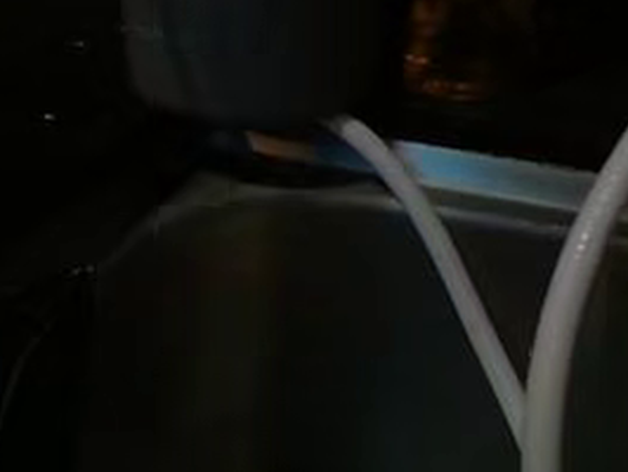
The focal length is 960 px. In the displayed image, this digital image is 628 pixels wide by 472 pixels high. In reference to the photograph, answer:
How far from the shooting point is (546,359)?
0.260 m

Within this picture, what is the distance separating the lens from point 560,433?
26.0cm

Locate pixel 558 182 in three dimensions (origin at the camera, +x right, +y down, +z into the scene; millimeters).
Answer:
(99, -22, 388)

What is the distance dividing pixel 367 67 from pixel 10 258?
171 millimetres

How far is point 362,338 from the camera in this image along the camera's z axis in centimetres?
41.9

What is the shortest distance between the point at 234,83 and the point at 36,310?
0.994 feet

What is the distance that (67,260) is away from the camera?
1.115 ft

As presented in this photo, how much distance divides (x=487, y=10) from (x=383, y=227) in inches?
4.12

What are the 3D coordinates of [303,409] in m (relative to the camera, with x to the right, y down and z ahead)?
(-0.005, 0.077, 0.436)

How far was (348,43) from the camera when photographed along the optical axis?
15.31 inches

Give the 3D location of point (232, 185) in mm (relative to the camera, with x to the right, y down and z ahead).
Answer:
(-36, -22, 409)

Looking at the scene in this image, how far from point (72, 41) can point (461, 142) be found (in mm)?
206

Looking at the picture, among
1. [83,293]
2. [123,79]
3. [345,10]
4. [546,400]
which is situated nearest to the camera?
[83,293]

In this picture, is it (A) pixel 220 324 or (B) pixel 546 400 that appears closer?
(B) pixel 546 400

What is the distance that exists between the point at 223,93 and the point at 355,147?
0.198 ft

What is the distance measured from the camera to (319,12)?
0.374 meters

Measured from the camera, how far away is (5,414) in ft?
0.246

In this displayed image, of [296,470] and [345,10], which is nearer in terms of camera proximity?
[345,10]

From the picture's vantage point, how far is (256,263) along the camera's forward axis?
406mm

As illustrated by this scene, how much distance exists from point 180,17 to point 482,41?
134 millimetres

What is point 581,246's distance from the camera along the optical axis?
0.856ft

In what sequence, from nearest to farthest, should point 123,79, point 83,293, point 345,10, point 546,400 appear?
point 83,293
point 546,400
point 345,10
point 123,79
